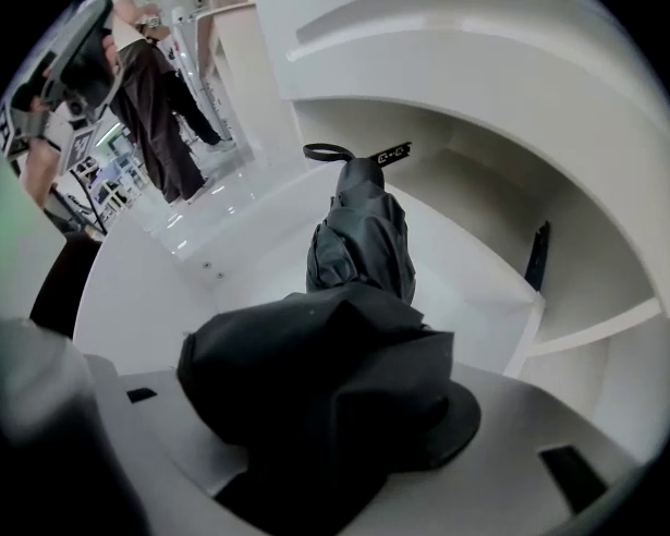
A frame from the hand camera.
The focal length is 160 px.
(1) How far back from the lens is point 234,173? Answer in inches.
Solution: That's 30.6 inches.
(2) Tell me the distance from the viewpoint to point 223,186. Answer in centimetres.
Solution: Close to 71.8 centimetres.
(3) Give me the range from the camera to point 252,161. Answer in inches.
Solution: Roughly 32.4 inches.
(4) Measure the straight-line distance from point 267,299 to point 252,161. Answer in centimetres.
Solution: I get 98.3 centimetres.
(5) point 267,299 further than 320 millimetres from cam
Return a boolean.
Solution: false
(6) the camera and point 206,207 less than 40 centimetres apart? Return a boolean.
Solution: false
